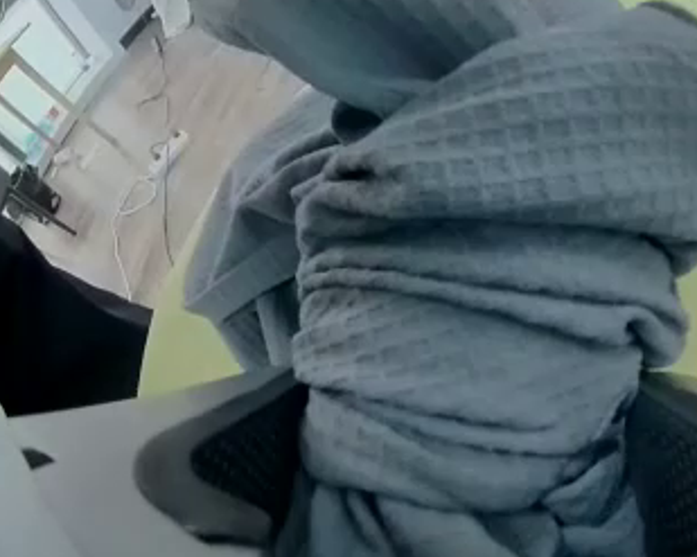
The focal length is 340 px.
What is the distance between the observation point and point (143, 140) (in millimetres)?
1567

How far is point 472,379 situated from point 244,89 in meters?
1.749

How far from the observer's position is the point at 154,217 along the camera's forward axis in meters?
1.345

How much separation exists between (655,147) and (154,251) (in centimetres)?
146.6

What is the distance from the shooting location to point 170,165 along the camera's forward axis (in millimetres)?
1426

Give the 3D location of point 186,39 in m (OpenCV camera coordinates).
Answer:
(-1.142, -1.427, 1.884)

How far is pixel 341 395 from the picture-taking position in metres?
0.072

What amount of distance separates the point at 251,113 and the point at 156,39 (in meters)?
1.285

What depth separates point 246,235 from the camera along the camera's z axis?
15.4 cm

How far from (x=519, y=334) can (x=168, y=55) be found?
256.2cm

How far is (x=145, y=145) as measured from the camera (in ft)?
5.058

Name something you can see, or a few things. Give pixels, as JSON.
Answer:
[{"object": "bunched towel", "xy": [513, 280]}]

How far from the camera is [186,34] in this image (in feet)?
6.296

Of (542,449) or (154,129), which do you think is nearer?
(542,449)

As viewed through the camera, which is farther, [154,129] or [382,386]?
[154,129]

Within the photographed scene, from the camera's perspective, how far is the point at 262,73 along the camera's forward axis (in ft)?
4.916

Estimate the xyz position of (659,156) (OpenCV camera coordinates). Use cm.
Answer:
(5.7, -2.1, 4.3)
